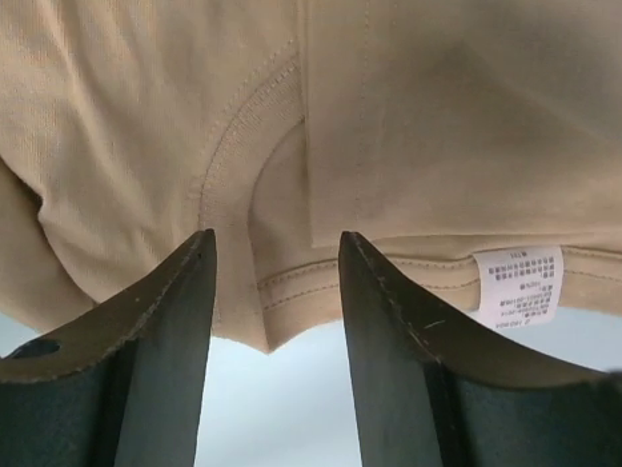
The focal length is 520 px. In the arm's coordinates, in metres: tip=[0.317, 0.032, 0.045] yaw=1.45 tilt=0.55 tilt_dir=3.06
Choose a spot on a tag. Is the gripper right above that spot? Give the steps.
Tag: at (518, 283)
Going straight down, the gripper lands at: (274, 260)
Gap right in the image ~ 0.081 m
Gap up in the image ~ -0.004 m
Image right, in the arm's axes = (cos(yaw), sin(yaw)) = (cos(1.45), sin(1.45)) = (0.121, 0.993)
Image up, in the arm's axes = (-sin(yaw), cos(yaw)) = (-0.993, 0.121)
Move = gap right * image right + gap up * image up = 0.081 * (0.121, 0.993) + (-0.004) * (-0.993, 0.121) = (0.014, 0.080) m
Target = tip + move = (0.317, 0.032) + (0.014, 0.080) = (0.331, 0.112) m
Distance to move = sqrt(0.014**2 + 0.080**2) = 0.081 m
Lined up (within 0.02 m)? 0.081 >= 0.02, so no
